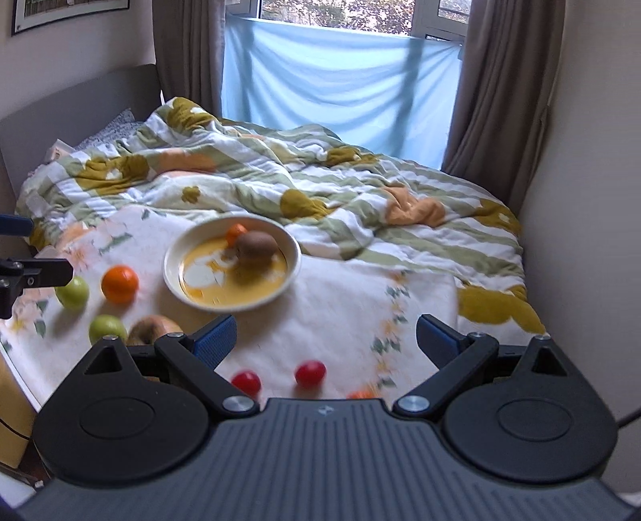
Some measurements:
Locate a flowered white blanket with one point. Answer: (x=341, y=305)
